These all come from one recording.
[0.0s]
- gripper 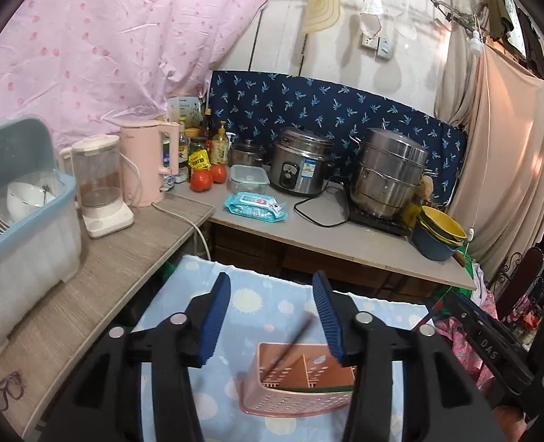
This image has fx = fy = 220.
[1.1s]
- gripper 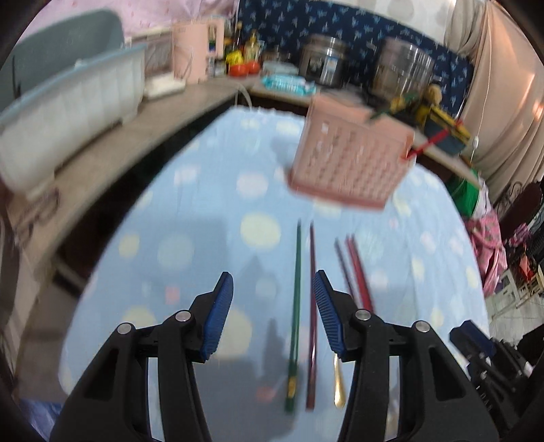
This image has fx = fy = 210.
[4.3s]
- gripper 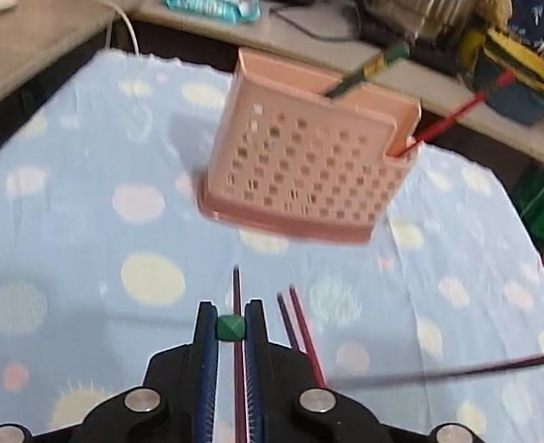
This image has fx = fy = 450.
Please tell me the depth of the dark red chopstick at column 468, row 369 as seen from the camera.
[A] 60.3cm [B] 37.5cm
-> [B] 37.5cm
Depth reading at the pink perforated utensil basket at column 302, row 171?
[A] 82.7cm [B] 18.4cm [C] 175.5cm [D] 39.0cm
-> [D] 39.0cm
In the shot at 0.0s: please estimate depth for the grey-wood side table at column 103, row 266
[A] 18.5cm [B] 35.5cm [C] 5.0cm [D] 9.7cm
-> [B] 35.5cm
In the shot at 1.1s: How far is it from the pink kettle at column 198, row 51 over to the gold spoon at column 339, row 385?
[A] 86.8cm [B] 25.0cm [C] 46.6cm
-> [A] 86.8cm
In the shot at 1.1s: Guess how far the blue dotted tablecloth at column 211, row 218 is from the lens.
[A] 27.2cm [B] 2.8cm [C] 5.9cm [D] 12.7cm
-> [A] 27.2cm
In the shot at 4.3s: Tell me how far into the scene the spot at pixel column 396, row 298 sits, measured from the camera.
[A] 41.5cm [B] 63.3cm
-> [A] 41.5cm
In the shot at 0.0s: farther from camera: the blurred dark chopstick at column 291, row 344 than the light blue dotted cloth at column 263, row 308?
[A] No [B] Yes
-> [A] No
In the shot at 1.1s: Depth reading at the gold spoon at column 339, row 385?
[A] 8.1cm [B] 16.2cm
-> [B] 16.2cm
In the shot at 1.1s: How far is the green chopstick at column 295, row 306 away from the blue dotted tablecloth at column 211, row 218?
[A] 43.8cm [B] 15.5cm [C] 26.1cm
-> [B] 15.5cm
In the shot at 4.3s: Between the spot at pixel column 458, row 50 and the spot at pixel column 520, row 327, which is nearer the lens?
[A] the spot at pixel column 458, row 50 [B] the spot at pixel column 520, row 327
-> [B] the spot at pixel column 520, row 327
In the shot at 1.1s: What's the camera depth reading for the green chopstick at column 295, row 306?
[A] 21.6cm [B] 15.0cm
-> [A] 21.6cm
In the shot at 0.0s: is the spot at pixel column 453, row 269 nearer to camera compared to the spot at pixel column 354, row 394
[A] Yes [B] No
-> [B] No
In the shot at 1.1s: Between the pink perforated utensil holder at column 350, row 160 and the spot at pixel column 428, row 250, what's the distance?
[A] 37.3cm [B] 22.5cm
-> [B] 22.5cm
